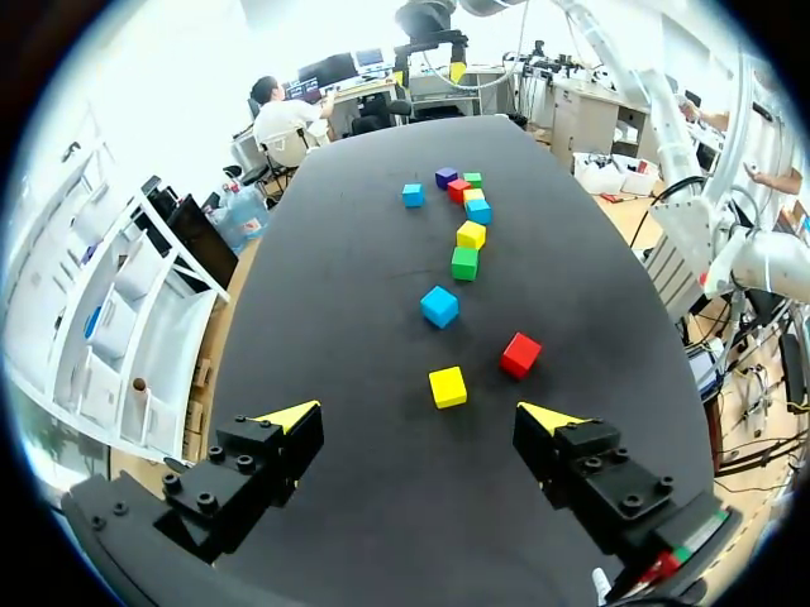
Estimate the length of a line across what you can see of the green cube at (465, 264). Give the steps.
Real span: about 4.0 cm
Opposite edges: (465, 248), (465, 280)
Span in pixels = 280 - 248 = 32 px
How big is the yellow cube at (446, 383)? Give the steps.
Real span: about 3.5 cm
Opposite edges: (443, 369), (452, 405)
Span in pixels = sqrt((452 - 443)^2 + (405 - 369)^2) = 37 px
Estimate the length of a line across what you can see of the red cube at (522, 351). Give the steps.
Real span: about 4.0 cm
Opposite edges: (509, 372), (531, 339)
Span in pixels = sqrt((531 - 509)^2 + (372 - 339)^2) = 40 px
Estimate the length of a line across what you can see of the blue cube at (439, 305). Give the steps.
Real span: about 4.0 cm
Opposite edges: (427, 293), (452, 318)
Span in pixels = sqrt((452 - 427)^2 + (318 - 293)^2) = 35 px
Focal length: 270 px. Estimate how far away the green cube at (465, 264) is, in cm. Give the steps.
Distance = focal length * real span / span in pixels = 270 * 4.0 / 32 = 33.8 cm
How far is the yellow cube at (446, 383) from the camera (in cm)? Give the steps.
Distance = focal length * real span / span in pixels = 270 * 3.5 / 37 = 25.5 cm
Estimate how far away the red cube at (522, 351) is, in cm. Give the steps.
Distance = focal length * real span / span in pixels = 270 * 4.0 / 40 = 27.0 cm
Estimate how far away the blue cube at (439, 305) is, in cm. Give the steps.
Distance = focal length * real span / span in pixels = 270 * 4.0 / 35 = 30.9 cm
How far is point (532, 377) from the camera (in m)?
0.26
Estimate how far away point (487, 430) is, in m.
0.24
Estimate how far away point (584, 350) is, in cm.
26.2
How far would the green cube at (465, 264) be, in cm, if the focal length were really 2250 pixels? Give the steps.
Distance = focal length * real span / span in pixels = 2250 * 4.0 / 32 = 281.2 cm
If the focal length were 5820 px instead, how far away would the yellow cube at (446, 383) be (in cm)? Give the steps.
Distance = focal length * real span / span in pixels = 5820 * 3.5 / 37 = 550.5 cm
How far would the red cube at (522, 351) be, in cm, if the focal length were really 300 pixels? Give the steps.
Distance = focal length * real span / span in pixels = 300 * 4.0 / 40 = 30.0 cm
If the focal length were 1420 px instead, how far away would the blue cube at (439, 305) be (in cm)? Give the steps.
Distance = focal length * real span / span in pixels = 1420 * 4.0 / 35 = 162.3 cm
